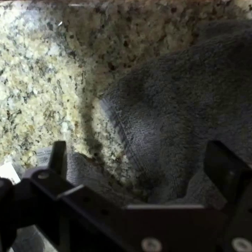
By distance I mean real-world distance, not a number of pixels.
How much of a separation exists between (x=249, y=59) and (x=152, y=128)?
0.332 ft

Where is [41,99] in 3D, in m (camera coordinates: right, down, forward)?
(-0.092, -0.029, 0.270)

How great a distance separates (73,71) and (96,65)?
0.083ft

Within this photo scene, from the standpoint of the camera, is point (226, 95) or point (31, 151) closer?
point (226, 95)

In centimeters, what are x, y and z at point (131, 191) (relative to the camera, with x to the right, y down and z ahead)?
(0.5, 7.0, 27.7)

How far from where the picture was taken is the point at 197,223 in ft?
0.305

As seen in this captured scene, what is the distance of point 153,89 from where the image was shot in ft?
0.837

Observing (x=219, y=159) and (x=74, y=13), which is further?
(x=74, y=13)

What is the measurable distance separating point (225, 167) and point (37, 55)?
8.33 inches

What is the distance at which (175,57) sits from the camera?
24.9cm

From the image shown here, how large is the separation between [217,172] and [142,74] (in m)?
0.132

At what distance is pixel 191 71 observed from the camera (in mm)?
247

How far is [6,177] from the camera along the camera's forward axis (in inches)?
10.44

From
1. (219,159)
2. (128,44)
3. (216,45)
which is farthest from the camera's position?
(128,44)

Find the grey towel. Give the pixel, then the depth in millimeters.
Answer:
[200,101], 248 millimeters

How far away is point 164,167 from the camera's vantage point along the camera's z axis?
263 millimetres

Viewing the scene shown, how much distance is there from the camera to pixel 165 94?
0.253m

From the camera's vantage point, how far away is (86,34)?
0.857 feet
